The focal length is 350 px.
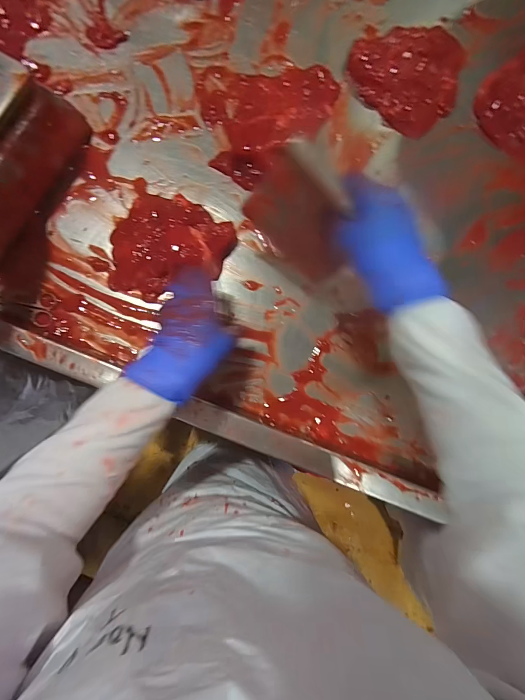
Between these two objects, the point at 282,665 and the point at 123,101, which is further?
the point at 123,101

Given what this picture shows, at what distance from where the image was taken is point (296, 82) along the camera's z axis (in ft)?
1.844

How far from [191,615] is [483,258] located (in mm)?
633

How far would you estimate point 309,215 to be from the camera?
416 millimetres

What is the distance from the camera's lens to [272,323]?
0.537 meters

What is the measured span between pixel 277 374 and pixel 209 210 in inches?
10.96

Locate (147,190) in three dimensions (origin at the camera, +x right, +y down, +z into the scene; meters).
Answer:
(-0.181, -0.250, 0.542)

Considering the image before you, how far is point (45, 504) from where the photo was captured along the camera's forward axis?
0.278 m

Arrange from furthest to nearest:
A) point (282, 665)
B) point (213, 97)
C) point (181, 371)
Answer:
1. point (213, 97)
2. point (181, 371)
3. point (282, 665)

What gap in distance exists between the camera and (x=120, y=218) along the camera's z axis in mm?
536

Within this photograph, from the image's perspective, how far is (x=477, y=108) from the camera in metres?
0.594

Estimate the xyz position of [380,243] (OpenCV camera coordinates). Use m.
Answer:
(0.115, -0.104, 0.338)

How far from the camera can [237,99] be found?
0.564 metres

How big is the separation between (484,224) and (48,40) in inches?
30.17

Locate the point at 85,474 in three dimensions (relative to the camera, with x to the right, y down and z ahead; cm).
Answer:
(-15.3, 10.7, 29.8)

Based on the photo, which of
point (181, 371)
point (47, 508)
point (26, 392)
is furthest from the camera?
point (26, 392)

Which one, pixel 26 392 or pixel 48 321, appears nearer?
pixel 48 321

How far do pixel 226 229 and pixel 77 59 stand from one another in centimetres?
37.2

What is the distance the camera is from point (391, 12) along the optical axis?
58.6 cm

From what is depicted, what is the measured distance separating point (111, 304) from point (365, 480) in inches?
17.95

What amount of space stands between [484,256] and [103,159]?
0.630m

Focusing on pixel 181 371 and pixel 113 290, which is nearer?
pixel 181 371

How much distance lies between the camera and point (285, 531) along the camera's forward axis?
1.114ft
